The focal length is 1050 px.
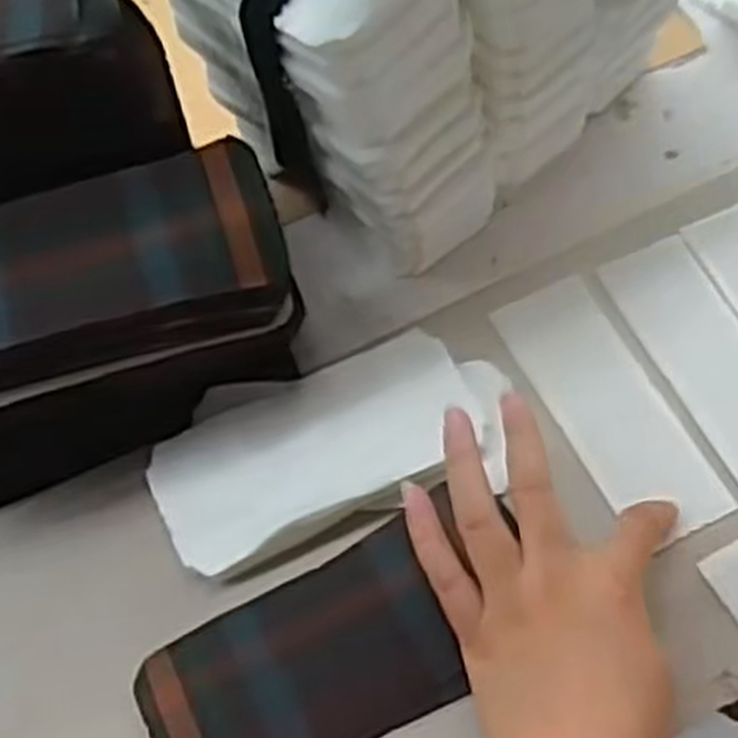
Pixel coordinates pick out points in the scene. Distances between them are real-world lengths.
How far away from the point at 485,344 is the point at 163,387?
0.15 meters

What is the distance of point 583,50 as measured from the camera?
1.698 feet

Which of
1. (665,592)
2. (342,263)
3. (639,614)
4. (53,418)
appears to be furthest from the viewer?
(342,263)

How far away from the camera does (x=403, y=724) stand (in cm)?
42.8

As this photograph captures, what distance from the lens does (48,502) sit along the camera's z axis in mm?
505

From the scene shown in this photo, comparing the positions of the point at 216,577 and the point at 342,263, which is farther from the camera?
the point at 342,263

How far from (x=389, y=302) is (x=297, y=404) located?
7.6cm

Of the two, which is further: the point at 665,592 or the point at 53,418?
the point at 53,418

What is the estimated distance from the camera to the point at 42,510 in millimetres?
503

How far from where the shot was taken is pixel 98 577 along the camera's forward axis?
0.47 meters

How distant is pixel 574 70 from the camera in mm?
521

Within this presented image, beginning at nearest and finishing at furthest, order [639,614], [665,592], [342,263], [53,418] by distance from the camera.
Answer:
[639,614], [665,592], [53,418], [342,263]

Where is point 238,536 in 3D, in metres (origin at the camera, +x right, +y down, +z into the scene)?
(-0.055, 0.073, 0.475)

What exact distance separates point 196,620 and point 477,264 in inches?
8.78

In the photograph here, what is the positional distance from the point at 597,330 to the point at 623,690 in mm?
201

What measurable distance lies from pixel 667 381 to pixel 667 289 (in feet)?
0.18

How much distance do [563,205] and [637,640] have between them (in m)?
0.26

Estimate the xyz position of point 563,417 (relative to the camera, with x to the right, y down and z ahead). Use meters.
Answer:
(0.094, 0.023, 0.497)

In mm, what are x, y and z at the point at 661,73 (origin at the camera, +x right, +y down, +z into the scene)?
(175, -177, 611)

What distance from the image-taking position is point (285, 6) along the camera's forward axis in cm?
40.9

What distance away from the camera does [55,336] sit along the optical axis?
0.44 meters

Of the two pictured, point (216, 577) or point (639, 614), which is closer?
point (639, 614)

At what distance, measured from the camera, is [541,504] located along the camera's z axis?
41.7cm
